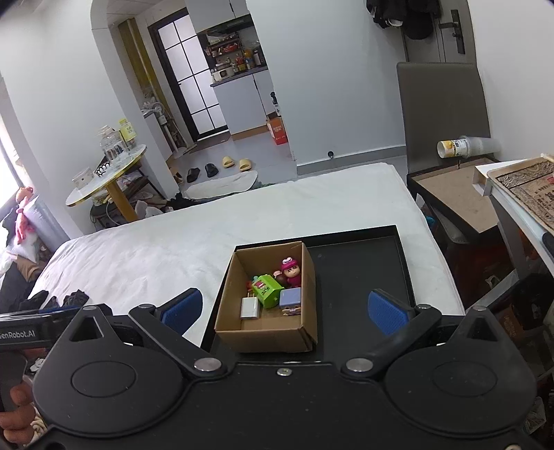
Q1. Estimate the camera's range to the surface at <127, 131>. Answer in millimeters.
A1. 1085 millimeters, roughly.

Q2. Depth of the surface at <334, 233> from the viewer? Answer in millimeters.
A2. The depth is 604 millimeters.

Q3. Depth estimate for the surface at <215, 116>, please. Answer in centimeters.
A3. Roughly 319.4 centimeters.

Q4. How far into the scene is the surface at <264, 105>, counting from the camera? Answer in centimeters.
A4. I'd estimate 265.9 centimeters.

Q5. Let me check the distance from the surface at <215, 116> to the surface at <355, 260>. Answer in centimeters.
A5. Approximately 326.3 centimeters.

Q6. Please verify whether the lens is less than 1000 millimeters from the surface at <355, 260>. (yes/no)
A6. Yes

